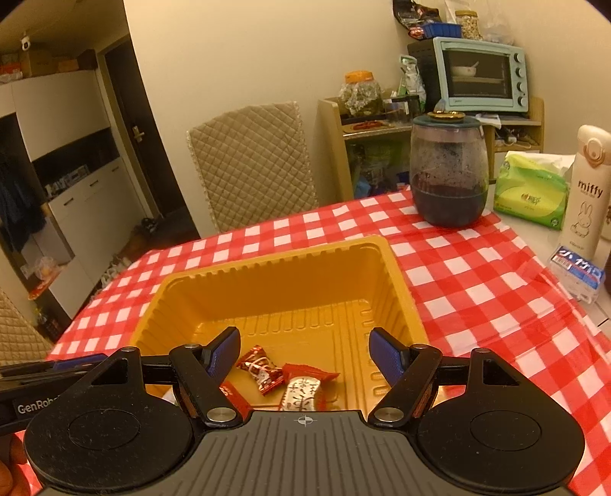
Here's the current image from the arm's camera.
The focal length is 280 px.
[INFO] spatial distance the yellow tray located at (275,260) to the spot at pixel (96,406): 262 millimeters.
[INFO] sensor-to-yellow tray located at (275,260) distance: 307 millimeters.
[INFO] the spot at pixel (296,90) depth value: 1041 millimeters.
[INFO] distance camera to the spot at pixel (182,110): 1047 millimeters.
[INFO] straight-line distance the spot at pixel (206,84) to the spot at pixel (143,138): 2040 millimeters.
[INFO] the spot at pixel (116,70) depth from viewpoint: 1983 millimeters.
[INFO] depth margin the spot at pixel (143,138) over the spot at pixel (111,258): 329 millimeters.
[INFO] the spot at pixel (206,84) z-depth: 996 millimeters.
